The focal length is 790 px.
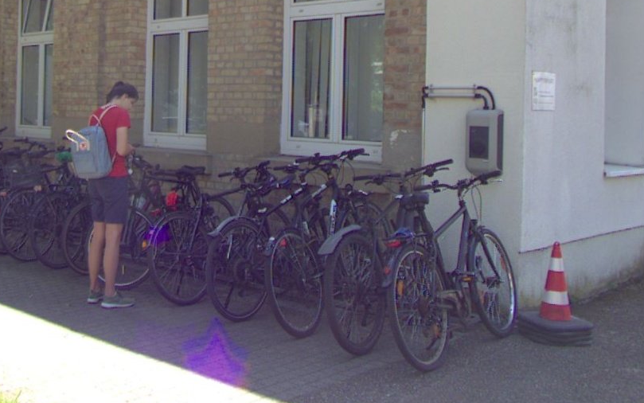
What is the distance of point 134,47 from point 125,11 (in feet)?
1.40

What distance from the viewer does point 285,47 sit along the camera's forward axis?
7900 mm

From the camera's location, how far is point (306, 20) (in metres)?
8.19

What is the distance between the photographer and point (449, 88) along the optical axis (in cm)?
655

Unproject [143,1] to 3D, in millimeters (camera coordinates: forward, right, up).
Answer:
(9028, -2080, 2257)

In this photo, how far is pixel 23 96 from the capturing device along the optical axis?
10.9 m

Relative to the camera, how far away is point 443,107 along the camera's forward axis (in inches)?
259

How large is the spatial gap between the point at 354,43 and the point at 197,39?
7.32ft

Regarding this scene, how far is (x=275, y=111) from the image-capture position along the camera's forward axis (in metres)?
7.89

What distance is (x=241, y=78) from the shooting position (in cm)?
793

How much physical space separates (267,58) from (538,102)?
2.59 meters

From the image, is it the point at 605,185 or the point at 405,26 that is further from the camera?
the point at 605,185

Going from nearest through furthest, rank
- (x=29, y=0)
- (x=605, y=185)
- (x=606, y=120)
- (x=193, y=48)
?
(x=605, y=185) → (x=606, y=120) → (x=193, y=48) → (x=29, y=0)

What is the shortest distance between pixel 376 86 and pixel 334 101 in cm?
48

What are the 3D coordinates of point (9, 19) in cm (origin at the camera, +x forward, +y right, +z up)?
(1067, -446, 250)

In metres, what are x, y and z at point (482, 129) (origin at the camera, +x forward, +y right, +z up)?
(6.25, 1.16, 0.53)

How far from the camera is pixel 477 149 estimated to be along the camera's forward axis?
20.7ft

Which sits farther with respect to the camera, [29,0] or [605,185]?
[29,0]

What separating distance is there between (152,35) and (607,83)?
15.8 ft

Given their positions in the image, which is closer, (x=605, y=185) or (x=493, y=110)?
(x=493, y=110)

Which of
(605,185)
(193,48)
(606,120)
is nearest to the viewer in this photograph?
(605,185)

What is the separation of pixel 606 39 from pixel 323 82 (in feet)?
8.38

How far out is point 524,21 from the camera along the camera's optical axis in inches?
243
